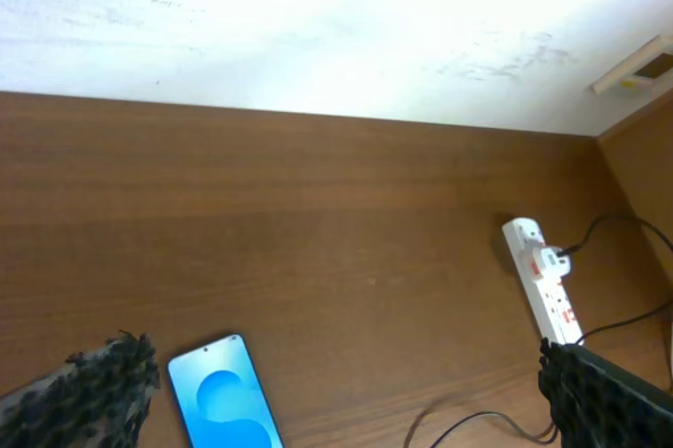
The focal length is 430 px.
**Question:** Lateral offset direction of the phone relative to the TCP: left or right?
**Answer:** Left, I think.

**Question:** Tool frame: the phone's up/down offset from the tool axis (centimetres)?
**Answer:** Nudge it 26.9 cm down.

